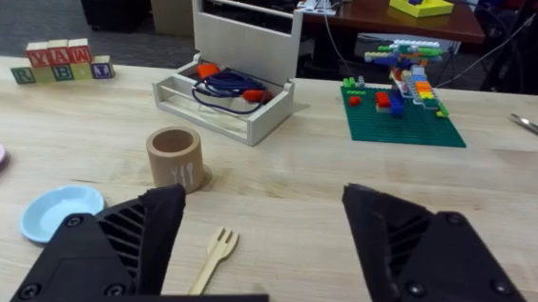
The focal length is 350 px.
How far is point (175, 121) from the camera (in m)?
0.519
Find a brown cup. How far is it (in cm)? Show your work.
Location: (175, 143)
Edges: (150, 163), (201, 157)
Size in pixels = sqrt((201 - 150)^2 + (163 - 157)^2) = 51 px
Actual size: about 5.5 cm
Distance from the camera = focal length * actual size / size in pixels = 350 * 5.5 / 51 = 37.7 cm
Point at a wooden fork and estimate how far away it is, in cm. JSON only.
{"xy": [223, 241], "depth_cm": 35.0}
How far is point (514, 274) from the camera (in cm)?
33.2
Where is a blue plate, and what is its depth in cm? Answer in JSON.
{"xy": [66, 200], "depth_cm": 38.7}
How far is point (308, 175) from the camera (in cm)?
43.4
